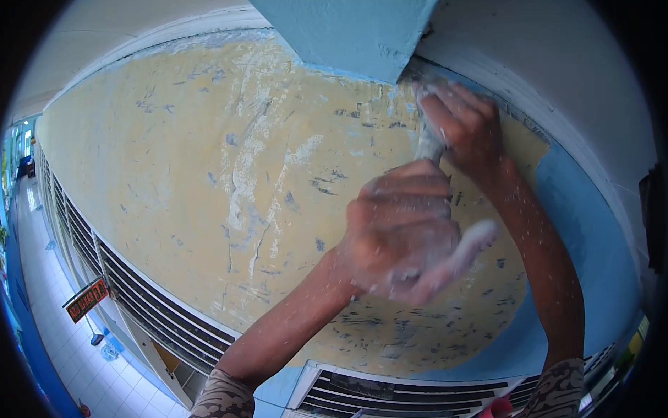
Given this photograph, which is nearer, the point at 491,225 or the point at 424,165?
the point at 424,165

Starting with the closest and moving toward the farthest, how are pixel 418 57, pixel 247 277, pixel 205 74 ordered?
pixel 418 57
pixel 205 74
pixel 247 277

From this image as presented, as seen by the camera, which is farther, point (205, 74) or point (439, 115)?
point (205, 74)

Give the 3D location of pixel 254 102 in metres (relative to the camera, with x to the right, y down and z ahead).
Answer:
(-0.114, -0.155, 0.272)

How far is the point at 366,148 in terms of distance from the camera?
10.79 inches

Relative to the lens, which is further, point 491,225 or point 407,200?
point 491,225

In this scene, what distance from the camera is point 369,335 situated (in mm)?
367

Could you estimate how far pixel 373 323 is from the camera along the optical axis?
1.170 feet

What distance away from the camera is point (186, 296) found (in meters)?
0.42

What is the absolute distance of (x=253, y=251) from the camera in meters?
0.34

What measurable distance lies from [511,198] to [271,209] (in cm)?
31.6

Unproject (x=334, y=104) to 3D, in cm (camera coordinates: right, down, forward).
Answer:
(0.1, -13.6, 26.3)

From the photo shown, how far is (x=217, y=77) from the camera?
0.27 metres

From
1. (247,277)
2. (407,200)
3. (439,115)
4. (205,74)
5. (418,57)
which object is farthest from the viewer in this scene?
(247,277)

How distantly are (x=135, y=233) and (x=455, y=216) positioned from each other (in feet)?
2.34

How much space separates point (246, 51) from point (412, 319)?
52.8cm

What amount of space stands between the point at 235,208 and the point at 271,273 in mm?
126

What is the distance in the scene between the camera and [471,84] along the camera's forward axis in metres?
0.22

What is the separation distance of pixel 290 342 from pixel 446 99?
0.965 feet

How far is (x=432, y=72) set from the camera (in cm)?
22.7

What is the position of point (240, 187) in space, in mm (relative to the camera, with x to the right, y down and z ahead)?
(-144, -35, 314)

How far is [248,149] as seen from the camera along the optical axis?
294mm

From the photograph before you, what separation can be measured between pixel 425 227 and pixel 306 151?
0.21 meters
